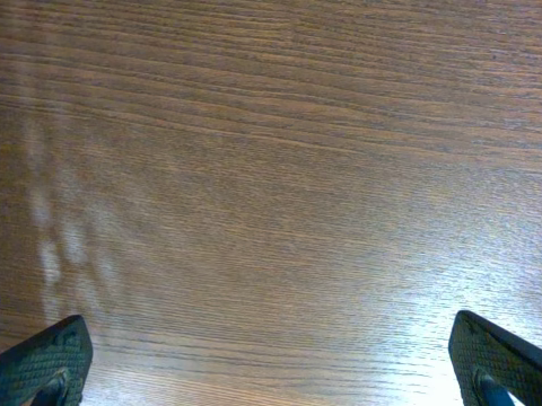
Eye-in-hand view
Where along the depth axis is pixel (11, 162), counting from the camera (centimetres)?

Roughly 22.5 centimetres from the viewpoint.

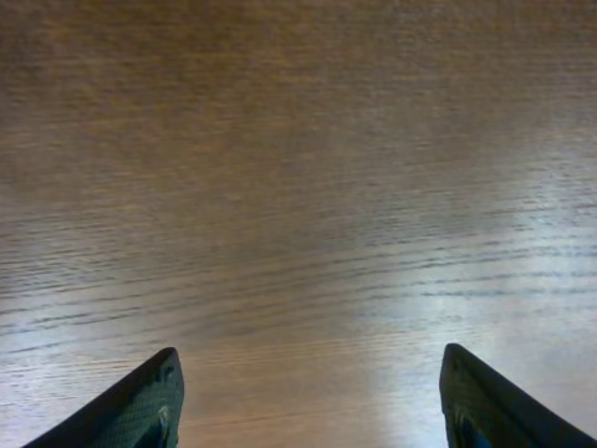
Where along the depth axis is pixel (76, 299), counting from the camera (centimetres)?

Roughly 16.5 centimetres from the viewpoint.

